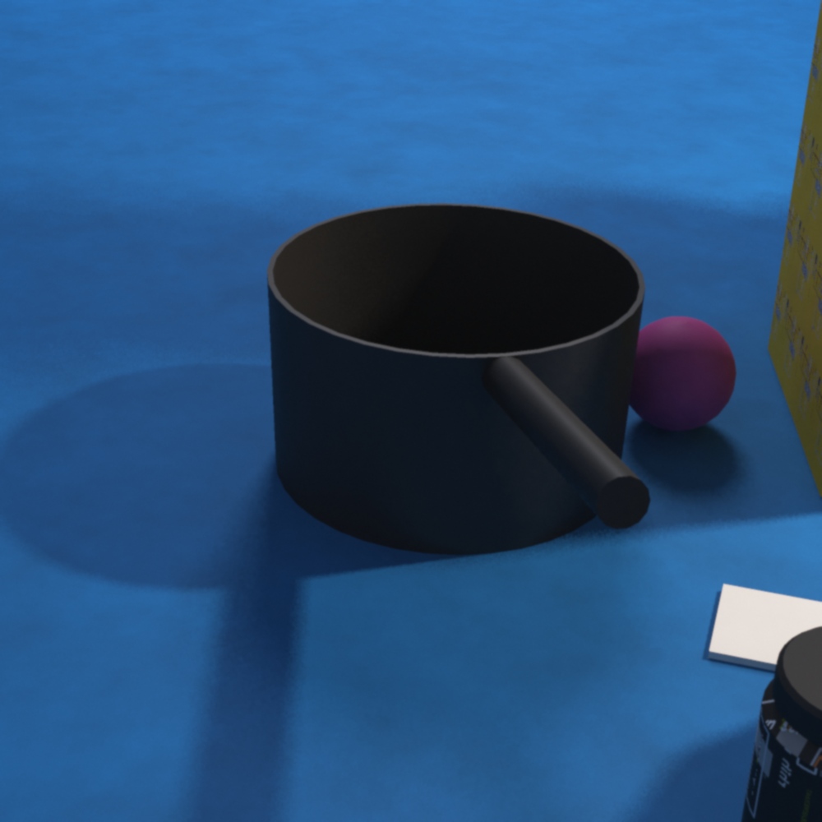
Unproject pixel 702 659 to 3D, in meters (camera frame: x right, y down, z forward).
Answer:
(0.136, 0.116, 0.736)

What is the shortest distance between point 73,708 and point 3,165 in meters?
0.702

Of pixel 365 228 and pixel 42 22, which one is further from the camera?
pixel 42 22

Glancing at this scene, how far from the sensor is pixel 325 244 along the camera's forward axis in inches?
35.31

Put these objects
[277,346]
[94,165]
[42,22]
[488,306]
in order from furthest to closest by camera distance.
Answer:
[42,22] → [94,165] → [488,306] → [277,346]

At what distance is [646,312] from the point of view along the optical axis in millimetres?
1070

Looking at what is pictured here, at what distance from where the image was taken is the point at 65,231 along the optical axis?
1167 mm

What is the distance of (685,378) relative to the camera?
0.886 metres

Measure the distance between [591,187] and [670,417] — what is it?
16.64 inches

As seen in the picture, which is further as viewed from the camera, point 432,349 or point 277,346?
point 432,349

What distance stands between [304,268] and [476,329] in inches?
4.90

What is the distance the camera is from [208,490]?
0.855 m

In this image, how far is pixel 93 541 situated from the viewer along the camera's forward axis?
0.809 metres

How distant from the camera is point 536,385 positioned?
70.7cm

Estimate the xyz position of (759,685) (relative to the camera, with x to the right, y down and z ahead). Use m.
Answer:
(0.159, 0.126, 0.720)

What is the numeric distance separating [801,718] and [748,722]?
0.534 feet

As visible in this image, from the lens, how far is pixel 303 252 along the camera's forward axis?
88.3 centimetres
